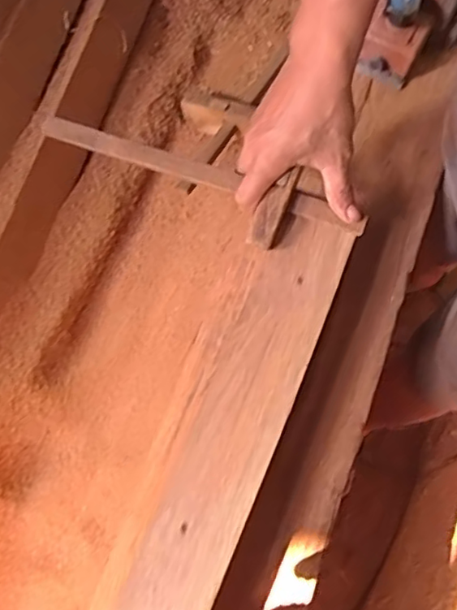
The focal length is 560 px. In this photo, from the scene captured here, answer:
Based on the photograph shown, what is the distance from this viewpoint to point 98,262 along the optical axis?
2.739ft

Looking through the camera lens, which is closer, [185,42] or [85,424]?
[85,424]

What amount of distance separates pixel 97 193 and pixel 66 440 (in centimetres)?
36.3

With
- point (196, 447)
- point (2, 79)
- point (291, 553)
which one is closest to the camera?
point (196, 447)

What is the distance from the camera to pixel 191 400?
1.974 feet

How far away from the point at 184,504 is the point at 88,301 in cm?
42.9

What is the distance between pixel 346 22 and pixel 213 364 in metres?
0.355

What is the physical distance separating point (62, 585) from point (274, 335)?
20.60 inches

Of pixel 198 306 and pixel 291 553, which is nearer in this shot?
pixel 291 553

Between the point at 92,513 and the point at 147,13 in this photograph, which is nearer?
the point at 92,513

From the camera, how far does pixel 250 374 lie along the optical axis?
0.501 m

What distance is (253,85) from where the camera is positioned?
0.903 metres

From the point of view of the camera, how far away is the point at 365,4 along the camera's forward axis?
16.74 inches

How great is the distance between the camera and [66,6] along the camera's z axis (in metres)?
0.822

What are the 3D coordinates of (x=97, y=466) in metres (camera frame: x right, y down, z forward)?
(-0.182, 0.225, 0.789)

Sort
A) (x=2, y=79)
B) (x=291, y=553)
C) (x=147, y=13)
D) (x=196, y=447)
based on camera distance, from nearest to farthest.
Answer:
1. (x=196, y=447)
2. (x=291, y=553)
3. (x=2, y=79)
4. (x=147, y=13)

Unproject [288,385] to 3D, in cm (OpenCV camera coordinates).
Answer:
(5.3, 7.1, 49.4)

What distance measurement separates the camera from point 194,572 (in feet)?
1.529

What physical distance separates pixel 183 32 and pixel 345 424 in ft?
2.259

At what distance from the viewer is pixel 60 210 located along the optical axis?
816 millimetres

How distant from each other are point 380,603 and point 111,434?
773mm

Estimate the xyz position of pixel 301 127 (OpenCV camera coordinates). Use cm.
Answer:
(6.2, -15.0, 46.7)

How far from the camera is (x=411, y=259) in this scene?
0.626 meters
